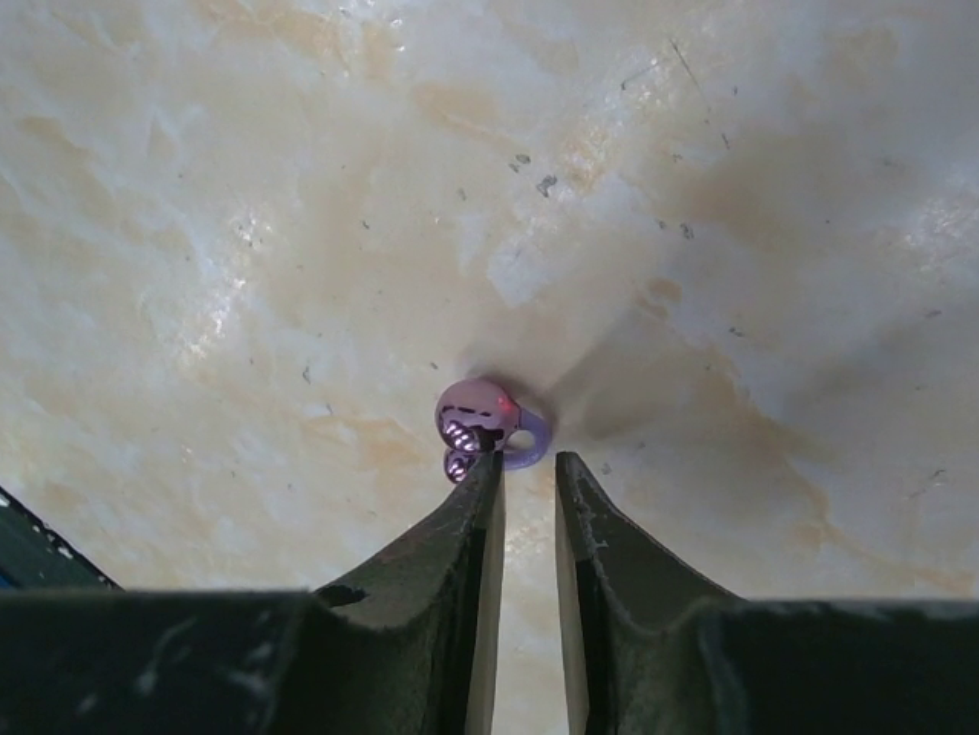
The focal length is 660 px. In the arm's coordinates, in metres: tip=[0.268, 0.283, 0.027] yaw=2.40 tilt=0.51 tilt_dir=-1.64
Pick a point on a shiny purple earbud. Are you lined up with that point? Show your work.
Shiny purple earbud: pixel (482, 417)
Spot straight below the gripper: (540, 447)
Gap right in the picture ≈ -0.011 m
Gap up in the picture ≈ 0.010 m
Picture right, in the arm's axes = (cos(yaw), sin(yaw)) = (cos(2.40), sin(2.40)) = (-0.737, 0.675)
Picture up, in the arm's axes = (-sin(yaw), cos(yaw)) = (-0.675, -0.737)
Move = gap right · picture right + gap up · picture up = -0.011 · (-0.737, 0.675) + 0.010 · (-0.675, -0.737) = (0.001, -0.015) m
New position = tip + move = (0.268, 0.283) + (0.001, -0.015) = (0.269, 0.268) m
Length of the move = √(0.001² + (-0.015)²) = 0.015 m
Lined up (within 0.02 m)? 0.015 < 0.02, so yes
